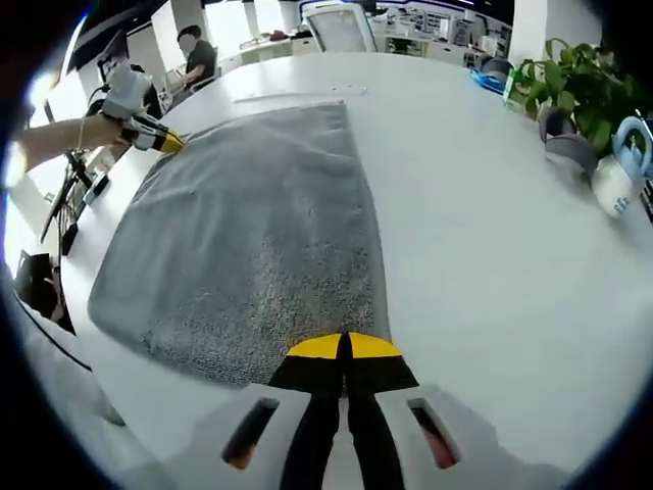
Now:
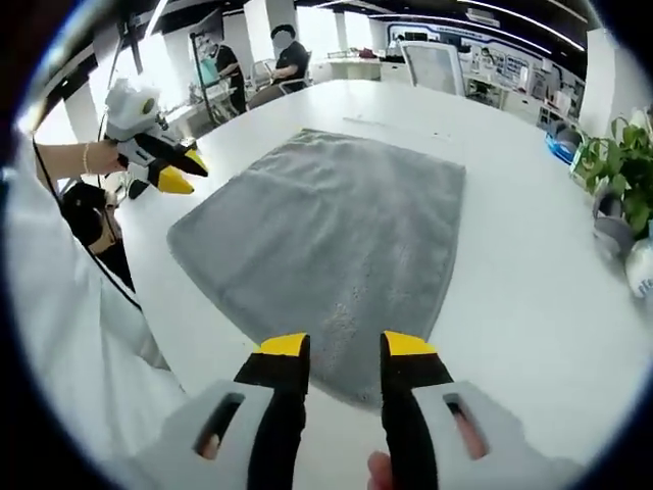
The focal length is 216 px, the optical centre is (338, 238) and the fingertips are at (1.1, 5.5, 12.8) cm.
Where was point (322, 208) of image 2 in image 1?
[206, 201]
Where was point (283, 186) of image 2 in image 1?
[164, 200]
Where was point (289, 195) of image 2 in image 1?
[171, 206]
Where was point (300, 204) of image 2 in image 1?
[184, 209]
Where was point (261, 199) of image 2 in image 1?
[148, 225]
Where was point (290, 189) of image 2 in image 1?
[171, 199]
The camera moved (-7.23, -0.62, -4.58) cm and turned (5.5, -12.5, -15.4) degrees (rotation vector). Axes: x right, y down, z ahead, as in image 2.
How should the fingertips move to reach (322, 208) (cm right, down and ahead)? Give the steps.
Same point in image 1: (206, 201)
Lens distortion: too large to triangulate
Depth by eye ≈ 25.7 cm
Right of the camera = (x − centre x) × depth / focal length = (322 − 338) × 25.7 / 216 = -1.9 cm
Down from the camera = (y − centre y) × depth / focal length = (208 − 238) × 25.7 / 216 = -3.6 cm
Offset = (right, down, depth) − fingertips = (-1.9, -3.6, 25.7) − (1.1, 5.5, 12.8) = (-3.0, -9.1, 12.9) cm
Would closing now pinch that exact spot? no
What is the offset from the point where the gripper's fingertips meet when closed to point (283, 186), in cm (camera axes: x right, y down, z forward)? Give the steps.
Same point in image 1: (164, 200)
Lens distortion: too large to triangulate
Depth by eye ≈ 29.5 cm
Right of the camera ≈ -7.8 cm
Down from the camera ≈ -7.5 cm
Offset = (right, down, depth) − fingertips = (-7.8, -7.5, 29.5) − (1.1, 5.5, 12.8) = (-8.9, -13.0, 16.7) cm
Would closing now pinch that exact spot? no
